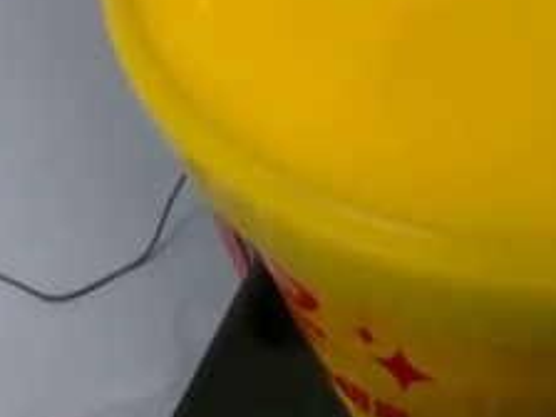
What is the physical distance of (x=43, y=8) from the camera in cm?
151.9

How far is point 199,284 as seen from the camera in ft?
4.055

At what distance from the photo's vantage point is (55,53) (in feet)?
4.800

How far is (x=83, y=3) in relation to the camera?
152.1 cm

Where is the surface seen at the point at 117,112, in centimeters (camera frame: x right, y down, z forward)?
(-25.1, -15.9, 138.6)

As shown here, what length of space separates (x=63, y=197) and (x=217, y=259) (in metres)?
0.260

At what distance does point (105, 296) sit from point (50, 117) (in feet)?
1.096

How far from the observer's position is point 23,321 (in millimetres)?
1248

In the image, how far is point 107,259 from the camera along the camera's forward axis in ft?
4.145

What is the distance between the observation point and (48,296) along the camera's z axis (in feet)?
4.127

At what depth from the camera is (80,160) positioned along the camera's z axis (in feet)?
4.439

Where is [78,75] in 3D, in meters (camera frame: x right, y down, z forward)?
(-0.324, -0.226, 1.433)

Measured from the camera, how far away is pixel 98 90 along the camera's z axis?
141.4 centimetres

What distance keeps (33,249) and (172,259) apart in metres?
0.200

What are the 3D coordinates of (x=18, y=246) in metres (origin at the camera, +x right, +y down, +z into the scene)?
(-0.367, 0.051, 1.294)
